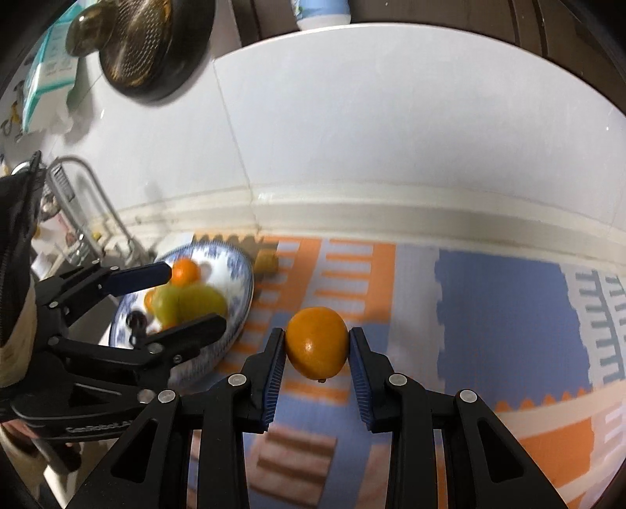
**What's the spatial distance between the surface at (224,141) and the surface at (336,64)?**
Approx. 167 millimetres.

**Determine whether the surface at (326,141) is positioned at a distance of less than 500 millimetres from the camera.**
Yes.

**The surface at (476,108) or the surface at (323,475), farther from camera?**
The surface at (476,108).

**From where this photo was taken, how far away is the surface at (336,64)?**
Approx. 169 millimetres.

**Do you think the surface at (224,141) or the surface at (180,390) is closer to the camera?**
The surface at (180,390).

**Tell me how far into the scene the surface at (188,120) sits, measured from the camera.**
Approx. 242 millimetres.

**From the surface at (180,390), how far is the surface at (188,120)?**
Approx. 319 millimetres.

